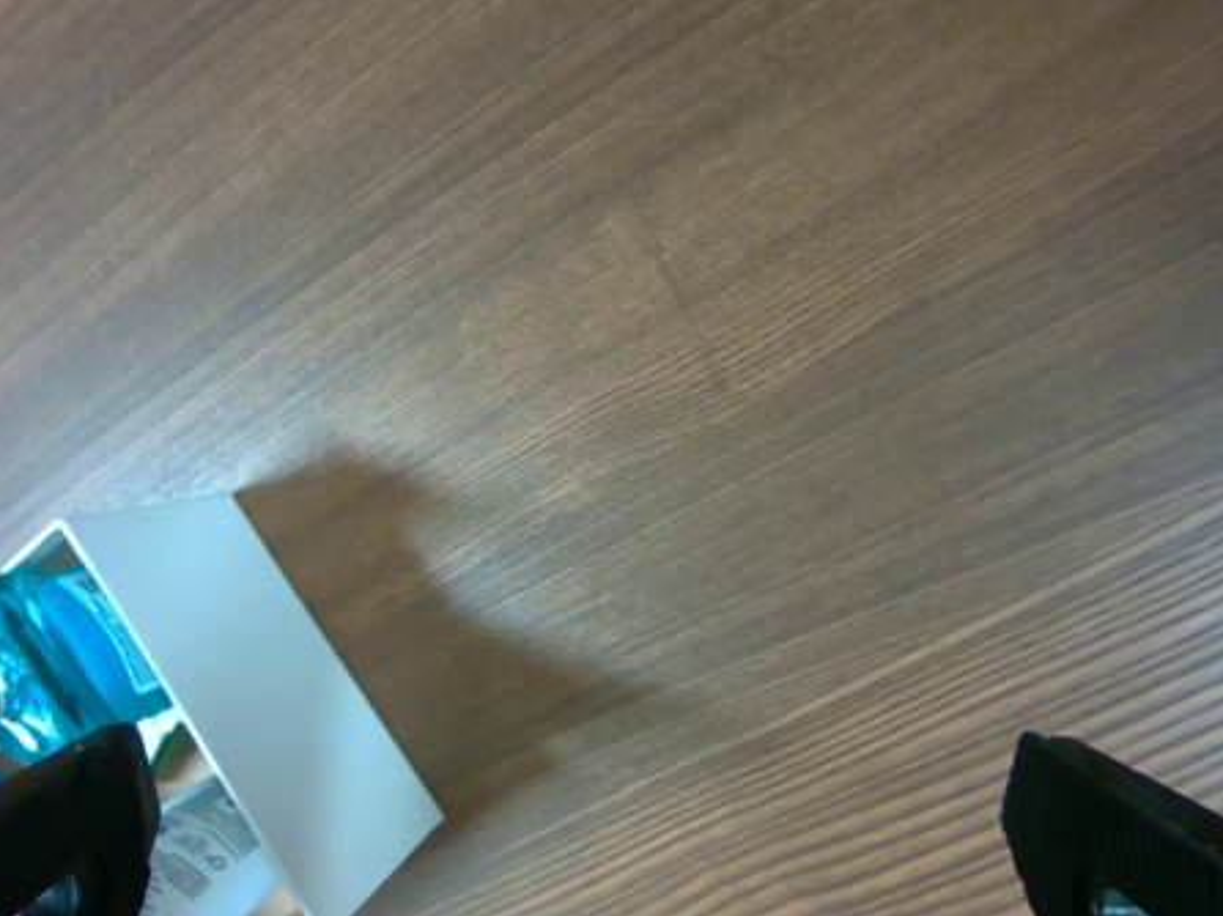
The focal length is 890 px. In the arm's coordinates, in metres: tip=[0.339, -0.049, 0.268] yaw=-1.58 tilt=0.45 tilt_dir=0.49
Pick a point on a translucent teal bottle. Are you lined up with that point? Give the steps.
Translucent teal bottle: pixel (37, 676)
Going straight down, the gripper lands at: (759, 509)
Gap right in the picture ~ -0.236 m
Gap up in the picture ~ -0.053 m
Picture right, in the arm's axes = (cos(yaw), sin(yaw)) = (cos(-1.58), sin(-1.58)) = (-0.009, -1.000)
Picture up, in the arm's axes = (-sin(yaw), cos(yaw)) = (1.000, -0.009)
Move = gap right * picture right + gap up * picture up = -0.236 * (-0.009, -1.000) + (-0.053) * (1.000, -0.009) = (-0.051, 0.236) m
New position = tip + move = (0.339, -0.049) + (-0.051, 0.236) = (0.288, 0.187) m
Length of the move = sqrt((-0.051)**2 + 0.236**2) = 0.241 m
Lined up (within 0.02 m)? 0.241 >= 0.02, so no
